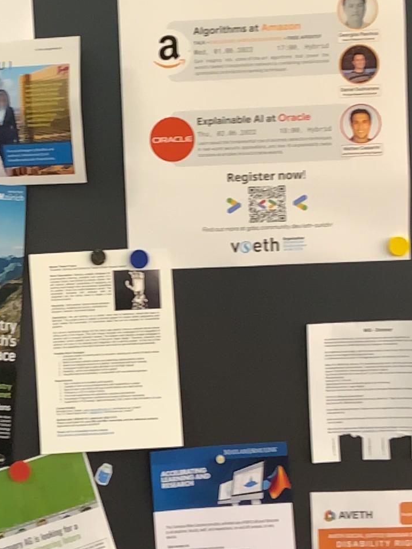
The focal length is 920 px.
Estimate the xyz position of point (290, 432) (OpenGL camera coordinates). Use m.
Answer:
(0.13, -0.23, -1.38)

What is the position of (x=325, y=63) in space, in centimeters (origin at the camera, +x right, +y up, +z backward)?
(17, 31, -134)

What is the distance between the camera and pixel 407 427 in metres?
1.38

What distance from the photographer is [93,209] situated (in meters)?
1.34

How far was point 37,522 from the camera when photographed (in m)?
1.36

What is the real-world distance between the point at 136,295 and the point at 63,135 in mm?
256

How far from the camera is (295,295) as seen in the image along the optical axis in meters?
1.37

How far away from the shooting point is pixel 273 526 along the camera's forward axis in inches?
54.4

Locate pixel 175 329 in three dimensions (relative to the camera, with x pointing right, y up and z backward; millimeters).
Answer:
(-46, -81, -1359)

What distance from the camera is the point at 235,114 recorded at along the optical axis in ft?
4.38

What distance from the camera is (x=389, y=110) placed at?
1.35m

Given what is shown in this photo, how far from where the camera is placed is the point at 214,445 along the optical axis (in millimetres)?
1371

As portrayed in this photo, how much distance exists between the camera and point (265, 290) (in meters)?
1.36
